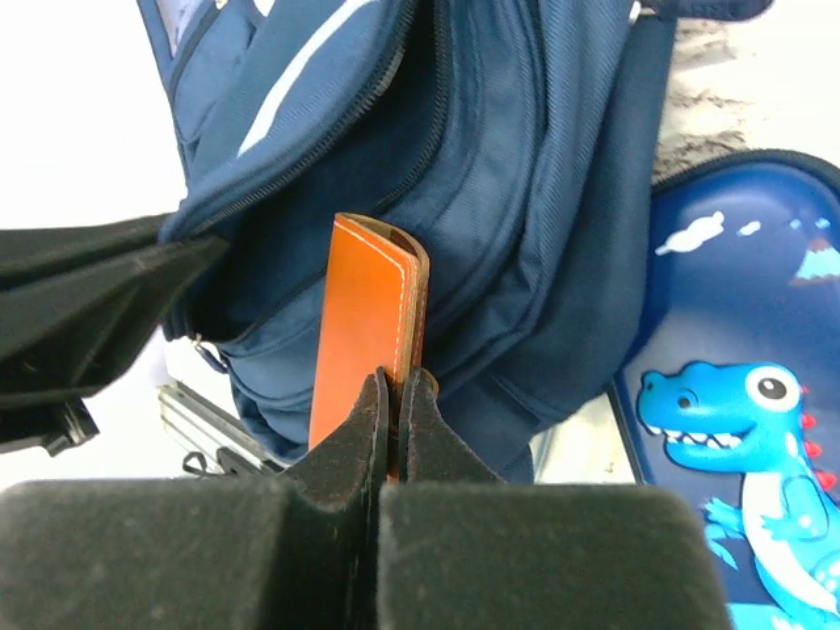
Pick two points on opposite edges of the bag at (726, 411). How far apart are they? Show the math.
Real span ≈ 15.5 cm
Opposite edges: (726, 156), (726, 588)
Span in pixels = 588 − 156 = 432 px
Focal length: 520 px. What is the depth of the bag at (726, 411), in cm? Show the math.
Distance = focal length × real span ÷ span in pixels = 520 × 15.5 ÷ 432 = 18.7 cm
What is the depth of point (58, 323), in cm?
16.7
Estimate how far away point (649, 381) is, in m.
0.195
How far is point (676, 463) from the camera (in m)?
0.192
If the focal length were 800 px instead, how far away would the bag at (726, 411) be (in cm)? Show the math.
Distance = focal length × real span ÷ span in pixels = 800 × 15.5 ÷ 432 = 28.7 cm
